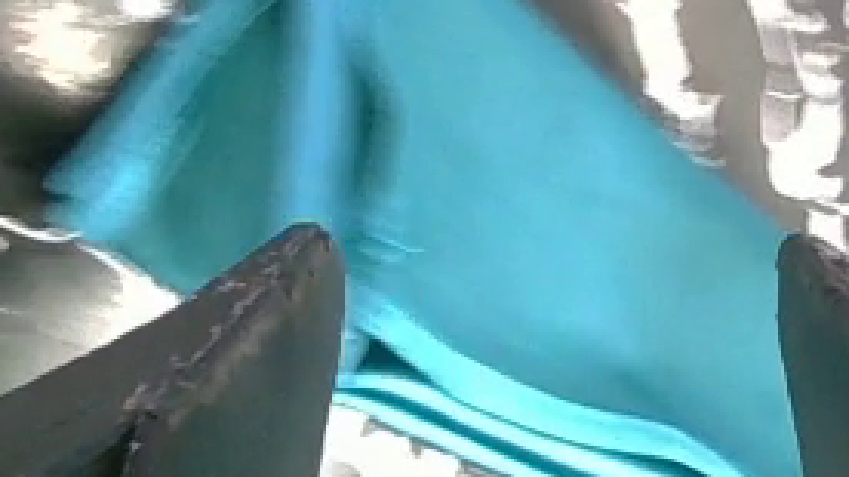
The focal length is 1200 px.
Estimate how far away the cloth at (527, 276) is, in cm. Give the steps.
Real size ≈ 8.5 cm
Edges: (426, 437), (634, 107)
Size in pixels = √((634 − 426)² + (437 − 107)²) = 390 px
Distance = focal length × real size ÷ size in pixels = 1200 × 8.5 ÷ 390 = 26.2 cm
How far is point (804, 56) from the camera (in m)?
0.312
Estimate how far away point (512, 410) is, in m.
0.245
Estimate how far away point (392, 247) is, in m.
0.219
